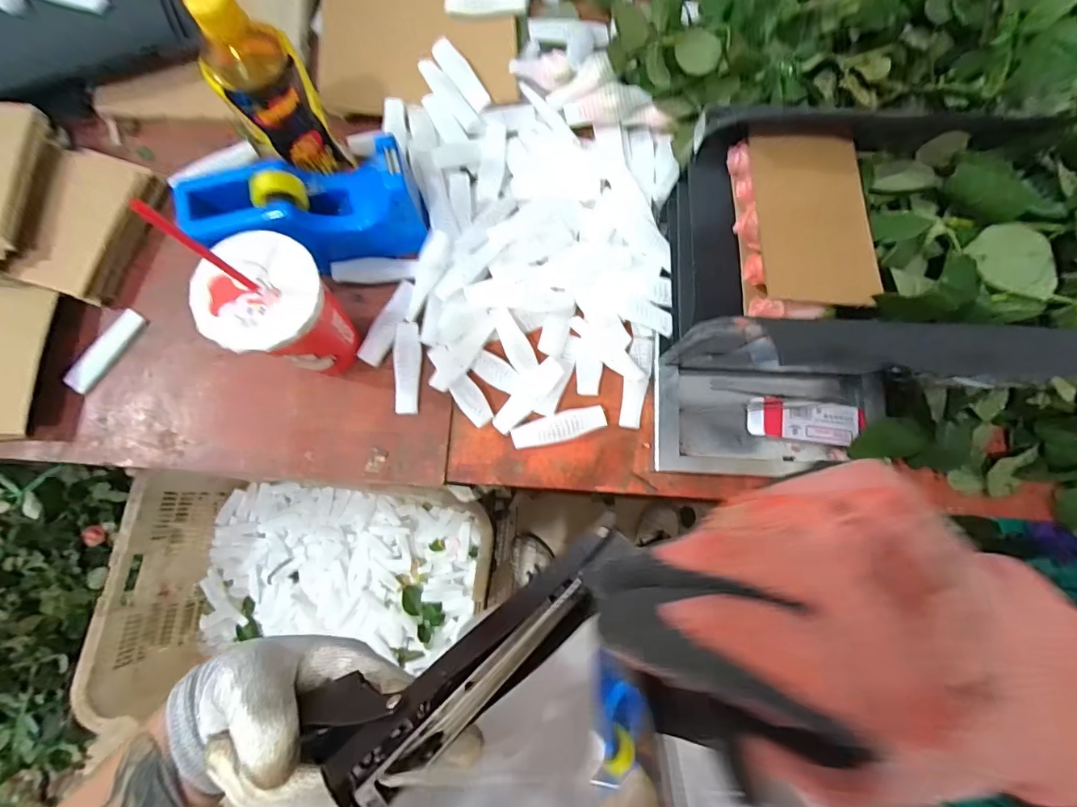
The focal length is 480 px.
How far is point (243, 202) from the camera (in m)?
0.403
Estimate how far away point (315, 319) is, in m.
0.333
